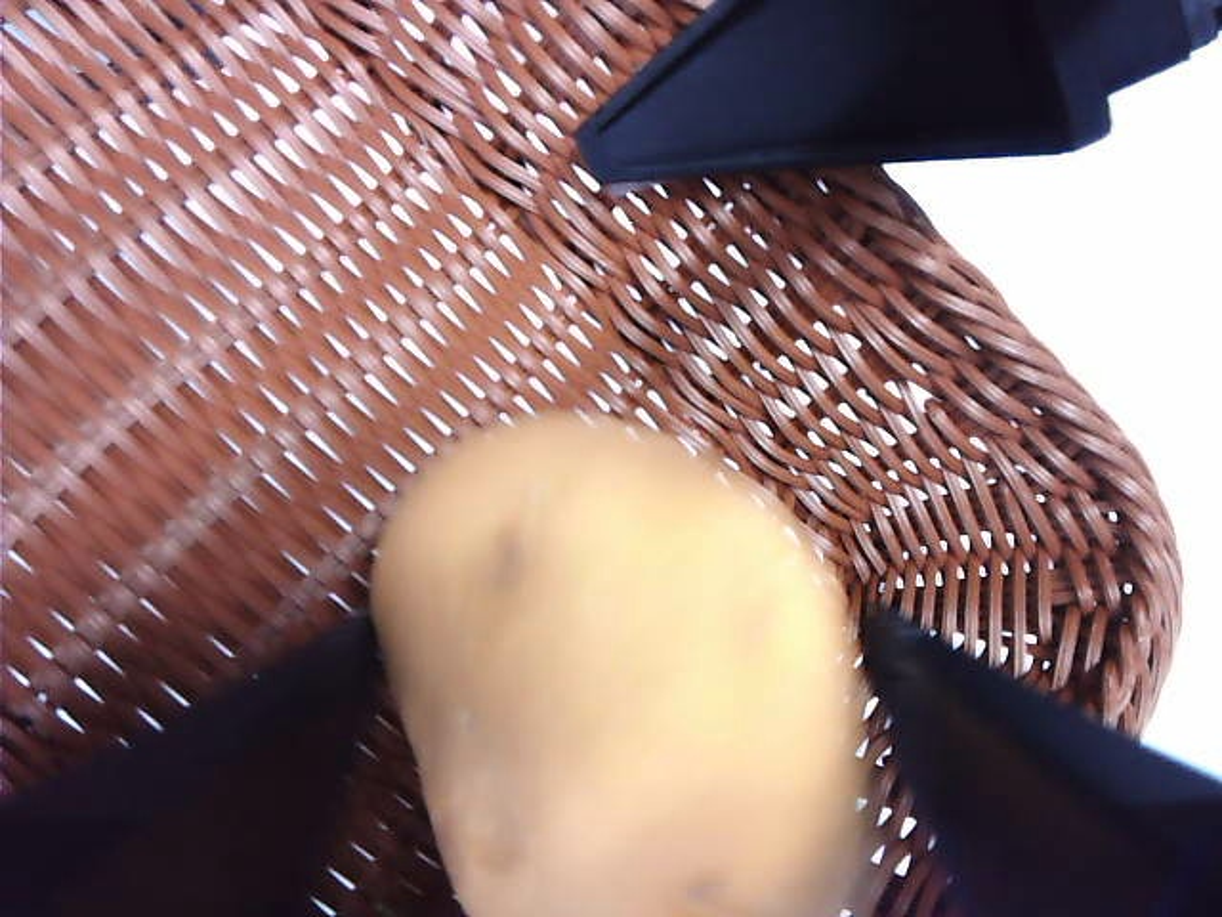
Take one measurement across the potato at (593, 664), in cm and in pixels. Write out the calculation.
Real size ≈ 6.4 cm
Edge pixels: (388, 664), (856, 664)
Apparent size = 856 - 388 = 468 px
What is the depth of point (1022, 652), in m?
0.171
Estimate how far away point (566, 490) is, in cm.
11.4
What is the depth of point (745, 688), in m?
0.109
